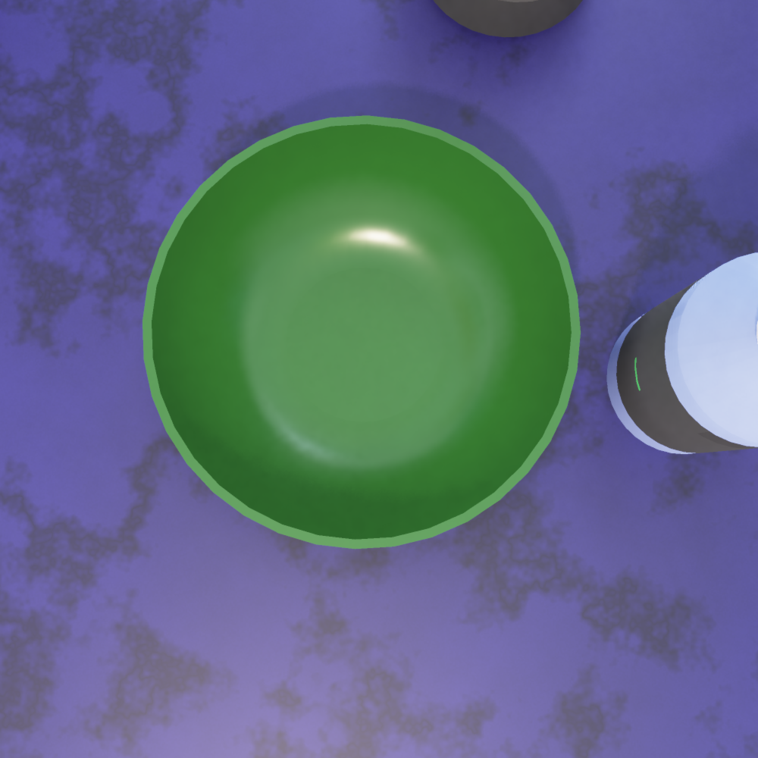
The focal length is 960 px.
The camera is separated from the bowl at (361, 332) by 354 millimetres.
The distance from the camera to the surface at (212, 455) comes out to 320 millimetres.
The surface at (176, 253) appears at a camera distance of 321 millimetres.
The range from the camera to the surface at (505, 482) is 308 millimetres.
